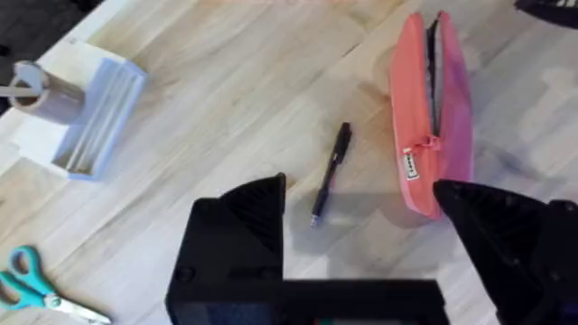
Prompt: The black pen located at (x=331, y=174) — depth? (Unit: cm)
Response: about 42.4 centimetres

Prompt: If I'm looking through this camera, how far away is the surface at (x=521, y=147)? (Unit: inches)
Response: about 15.7 inches

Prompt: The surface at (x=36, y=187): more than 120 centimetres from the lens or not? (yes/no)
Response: no

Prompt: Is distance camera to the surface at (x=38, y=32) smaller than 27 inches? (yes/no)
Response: no

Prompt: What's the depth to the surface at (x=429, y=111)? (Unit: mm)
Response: about 334 millimetres

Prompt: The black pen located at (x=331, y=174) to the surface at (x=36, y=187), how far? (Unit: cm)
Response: about 45.1 centimetres

